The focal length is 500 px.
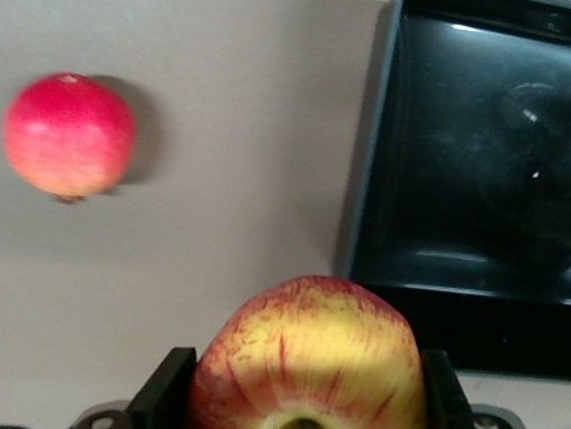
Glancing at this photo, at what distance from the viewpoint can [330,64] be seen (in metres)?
0.360

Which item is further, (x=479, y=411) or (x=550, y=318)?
(x=550, y=318)

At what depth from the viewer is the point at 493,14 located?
322 millimetres

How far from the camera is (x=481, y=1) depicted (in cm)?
28.4

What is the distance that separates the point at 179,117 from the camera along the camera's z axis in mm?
377

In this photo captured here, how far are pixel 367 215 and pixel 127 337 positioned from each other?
0.228 m

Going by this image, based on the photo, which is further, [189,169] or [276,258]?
[276,258]

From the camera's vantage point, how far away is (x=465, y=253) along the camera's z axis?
41.1cm

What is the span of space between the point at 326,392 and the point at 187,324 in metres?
0.333

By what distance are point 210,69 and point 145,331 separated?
0.226 m

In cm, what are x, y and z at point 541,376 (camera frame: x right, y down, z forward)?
(17.9, 11.3, 33.6)

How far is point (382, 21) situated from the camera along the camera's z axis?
0.349 metres

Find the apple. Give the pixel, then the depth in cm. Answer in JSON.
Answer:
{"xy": [304, 393], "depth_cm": 12.4}

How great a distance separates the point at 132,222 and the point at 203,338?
0.389 feet

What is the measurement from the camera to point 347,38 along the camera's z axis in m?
0.354

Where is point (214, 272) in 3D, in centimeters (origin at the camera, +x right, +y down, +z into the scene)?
(-5.7, 4.7, 42.1)

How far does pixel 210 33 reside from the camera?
1.164 feet

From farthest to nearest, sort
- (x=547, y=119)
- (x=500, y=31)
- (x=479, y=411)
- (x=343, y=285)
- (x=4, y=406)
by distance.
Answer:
(x=4, y=406) → (x=547, y=119) → (x=500, y=31) → (x=343, y=285) → (x=479, y=411)
